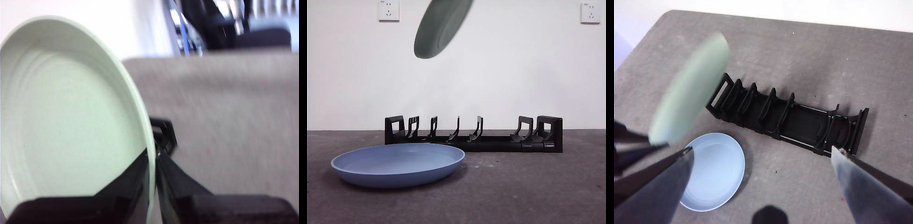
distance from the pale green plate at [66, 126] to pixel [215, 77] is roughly 638 mm
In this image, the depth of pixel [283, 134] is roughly 479 mm.
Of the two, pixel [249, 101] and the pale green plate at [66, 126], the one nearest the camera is the pale green plate at [66, 126].
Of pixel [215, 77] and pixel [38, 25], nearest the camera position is pixel [38, 25].
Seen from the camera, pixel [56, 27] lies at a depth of 150 mm.
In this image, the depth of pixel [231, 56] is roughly 820 mm.
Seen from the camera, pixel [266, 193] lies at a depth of 387 mm.
